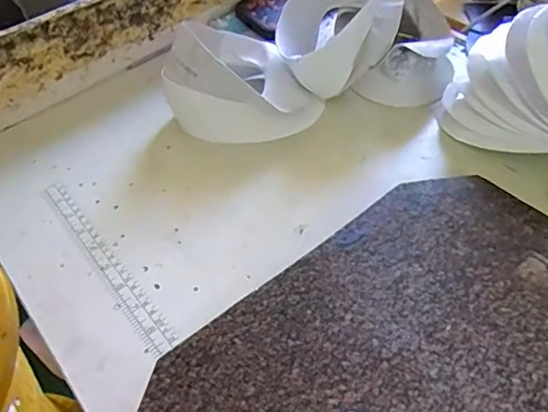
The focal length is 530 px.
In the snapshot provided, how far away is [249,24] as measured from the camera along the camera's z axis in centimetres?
65.3

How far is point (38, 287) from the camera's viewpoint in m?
0.431

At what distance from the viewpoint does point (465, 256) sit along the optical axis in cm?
38.2

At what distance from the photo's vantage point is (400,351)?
1.109ft

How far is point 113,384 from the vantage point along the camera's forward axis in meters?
0.358

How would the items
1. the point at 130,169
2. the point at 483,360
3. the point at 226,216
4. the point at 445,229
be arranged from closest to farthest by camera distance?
the point at 483,360, the point at 445,229, the point at 226,216, the point at 130,169

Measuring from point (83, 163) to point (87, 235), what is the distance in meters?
0.105

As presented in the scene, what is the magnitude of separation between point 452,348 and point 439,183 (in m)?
0.147

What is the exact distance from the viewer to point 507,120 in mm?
447

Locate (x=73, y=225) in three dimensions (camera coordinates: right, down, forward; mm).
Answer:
(-177, 18, 465)

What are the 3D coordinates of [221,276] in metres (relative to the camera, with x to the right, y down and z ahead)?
(-0.041, 0.055, 0.412)

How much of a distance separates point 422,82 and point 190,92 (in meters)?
0.234

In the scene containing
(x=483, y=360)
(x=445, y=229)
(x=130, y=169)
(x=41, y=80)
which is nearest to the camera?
(x=483, y=360)

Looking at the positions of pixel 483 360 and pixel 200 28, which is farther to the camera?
pixel 200 28

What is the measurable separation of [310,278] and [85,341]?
17.0 cm

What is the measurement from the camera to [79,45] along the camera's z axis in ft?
1.905

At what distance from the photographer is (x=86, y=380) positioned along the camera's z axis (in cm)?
36.2

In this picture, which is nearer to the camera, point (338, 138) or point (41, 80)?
point (338, 138)

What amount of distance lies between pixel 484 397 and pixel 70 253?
0.335 meters

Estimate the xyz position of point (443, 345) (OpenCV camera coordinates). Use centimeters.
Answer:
(10.8, 8.9, 33.7)

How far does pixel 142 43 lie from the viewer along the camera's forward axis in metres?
0.629

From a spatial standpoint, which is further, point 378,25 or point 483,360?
point 378,25

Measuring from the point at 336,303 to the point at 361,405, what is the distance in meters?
0.072
